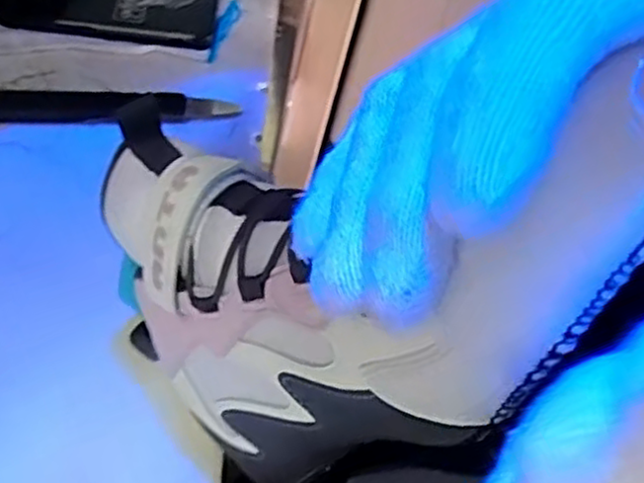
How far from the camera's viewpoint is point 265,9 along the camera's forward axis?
58.6 cm

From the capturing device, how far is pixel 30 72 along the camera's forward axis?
19.15 inches

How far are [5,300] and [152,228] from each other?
0.156 meters

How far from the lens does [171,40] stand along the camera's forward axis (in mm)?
524

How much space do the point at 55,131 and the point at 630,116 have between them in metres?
0.387

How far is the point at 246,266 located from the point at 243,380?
0.044 m

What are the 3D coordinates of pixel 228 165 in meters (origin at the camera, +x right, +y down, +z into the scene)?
(-0.035, -0.028, 0.263)

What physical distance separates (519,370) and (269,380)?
0.305 feet

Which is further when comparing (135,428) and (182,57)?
(182,57)

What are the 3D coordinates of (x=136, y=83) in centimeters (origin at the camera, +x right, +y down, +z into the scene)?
(-13.5, -11.6, 50.9)

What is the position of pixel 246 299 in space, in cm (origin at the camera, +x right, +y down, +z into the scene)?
(-2.5, 1.9, 23.1)

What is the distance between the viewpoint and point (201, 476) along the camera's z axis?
0.332 meters

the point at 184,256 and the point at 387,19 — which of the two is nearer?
the point at 184,256

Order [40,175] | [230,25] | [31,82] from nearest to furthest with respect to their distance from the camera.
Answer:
1. [40,175]
2. [31,82]
3. [230,25]

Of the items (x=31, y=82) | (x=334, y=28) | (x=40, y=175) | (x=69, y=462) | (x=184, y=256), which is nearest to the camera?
(x=184, y=256)

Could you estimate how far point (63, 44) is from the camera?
506 millimetres

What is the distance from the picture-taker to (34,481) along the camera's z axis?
0.316 metres

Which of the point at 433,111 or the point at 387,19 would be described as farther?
the point at 387,19

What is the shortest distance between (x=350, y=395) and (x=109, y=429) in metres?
0.179

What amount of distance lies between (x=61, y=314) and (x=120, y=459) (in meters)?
0.087

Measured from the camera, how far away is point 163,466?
33.2 cm

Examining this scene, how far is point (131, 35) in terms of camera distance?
0.519 m

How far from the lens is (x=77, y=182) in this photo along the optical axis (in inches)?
16.86
